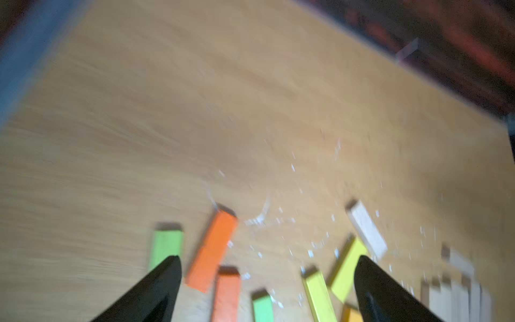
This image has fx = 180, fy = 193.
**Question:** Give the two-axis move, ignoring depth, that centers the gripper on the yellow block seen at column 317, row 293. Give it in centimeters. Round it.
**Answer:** 8 cm to the right, 19 cm down

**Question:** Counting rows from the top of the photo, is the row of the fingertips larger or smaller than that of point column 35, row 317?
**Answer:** smaller

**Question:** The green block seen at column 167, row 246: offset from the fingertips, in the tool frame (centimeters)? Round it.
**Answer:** 12 cm to the left, 10 cm down, 9 cm forward

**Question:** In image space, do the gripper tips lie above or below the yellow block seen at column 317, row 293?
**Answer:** above

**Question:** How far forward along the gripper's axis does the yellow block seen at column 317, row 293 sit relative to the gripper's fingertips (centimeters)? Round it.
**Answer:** 9 cm

